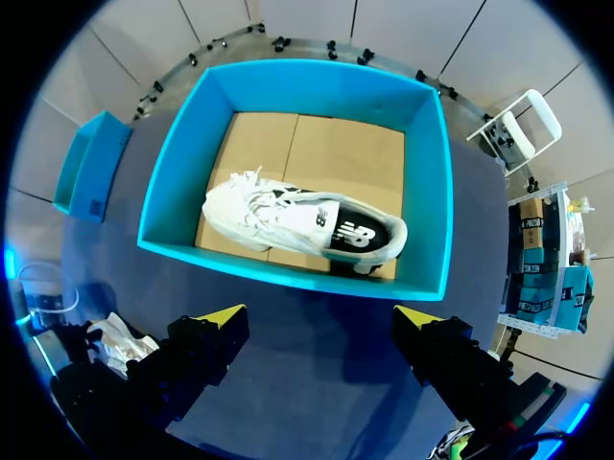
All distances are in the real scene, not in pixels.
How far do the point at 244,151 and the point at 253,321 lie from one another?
0.997 ft

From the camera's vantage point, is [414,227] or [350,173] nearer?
[414,227]

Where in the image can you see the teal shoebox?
(288, 272)

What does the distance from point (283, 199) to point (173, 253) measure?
0.146 metres

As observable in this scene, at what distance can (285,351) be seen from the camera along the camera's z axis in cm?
30.4

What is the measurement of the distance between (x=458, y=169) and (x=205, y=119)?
1.643 feet

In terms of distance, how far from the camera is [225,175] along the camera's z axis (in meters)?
0.328

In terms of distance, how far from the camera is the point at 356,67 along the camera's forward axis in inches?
8.30

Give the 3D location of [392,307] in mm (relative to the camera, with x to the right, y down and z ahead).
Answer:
(123, 122, 314)

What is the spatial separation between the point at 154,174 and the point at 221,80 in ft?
0.650

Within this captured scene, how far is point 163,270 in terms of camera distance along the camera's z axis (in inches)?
12.36

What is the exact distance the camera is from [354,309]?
0.314m

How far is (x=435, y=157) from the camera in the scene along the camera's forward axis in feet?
0.736

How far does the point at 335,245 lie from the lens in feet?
0.922

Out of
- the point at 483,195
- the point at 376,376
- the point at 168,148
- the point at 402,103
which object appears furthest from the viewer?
the point at 483,195

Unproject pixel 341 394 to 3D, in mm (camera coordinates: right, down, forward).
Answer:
(38, 301, 295)

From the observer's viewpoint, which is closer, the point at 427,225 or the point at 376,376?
the point at 427,225

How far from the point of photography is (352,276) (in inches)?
11.57
